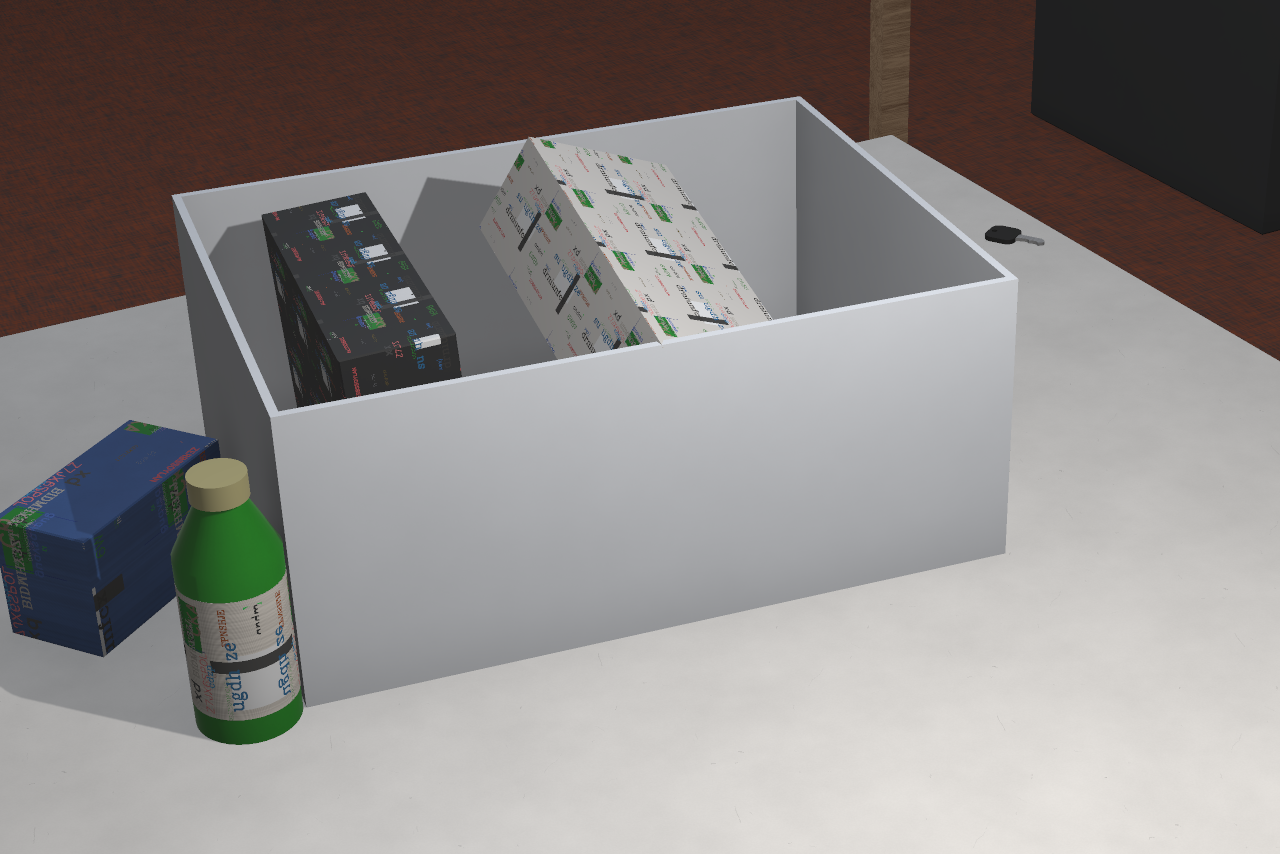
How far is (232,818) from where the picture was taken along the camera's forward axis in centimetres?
112.1

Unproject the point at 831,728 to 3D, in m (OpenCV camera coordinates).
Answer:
(0.096, 0.152, 1.169)

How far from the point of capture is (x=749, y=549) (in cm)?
124.9

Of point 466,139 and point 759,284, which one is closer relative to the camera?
point 759,284

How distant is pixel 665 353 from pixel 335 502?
182mm

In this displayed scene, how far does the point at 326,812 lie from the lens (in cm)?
112.3

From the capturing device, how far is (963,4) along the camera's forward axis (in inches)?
170.43

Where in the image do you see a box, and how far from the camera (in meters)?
(611, 252), 1.226 meters

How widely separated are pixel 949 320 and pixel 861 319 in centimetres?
5.2

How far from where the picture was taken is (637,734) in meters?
1.17

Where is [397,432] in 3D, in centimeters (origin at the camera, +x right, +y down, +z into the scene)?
(-11.9, 0.3, 114.6)

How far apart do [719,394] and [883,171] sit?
0.774 ft

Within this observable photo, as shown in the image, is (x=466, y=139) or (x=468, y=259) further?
(x=466, y=139)

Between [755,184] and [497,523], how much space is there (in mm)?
394

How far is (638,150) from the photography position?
1453 millimetres

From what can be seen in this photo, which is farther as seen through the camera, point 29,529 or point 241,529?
point 29,529

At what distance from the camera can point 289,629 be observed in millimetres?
1167

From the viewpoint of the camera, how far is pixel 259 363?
143.2 cm

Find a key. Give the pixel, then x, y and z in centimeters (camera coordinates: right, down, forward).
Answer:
(1010, 236), at (26.8, -13.8, 168.3)
